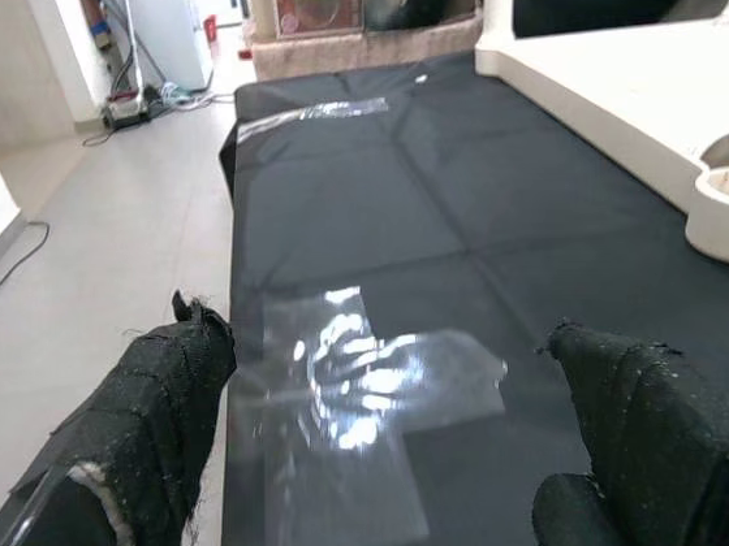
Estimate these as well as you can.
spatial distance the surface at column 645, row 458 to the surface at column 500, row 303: 22 cm
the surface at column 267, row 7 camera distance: 113 cm
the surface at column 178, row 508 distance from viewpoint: 8 cm
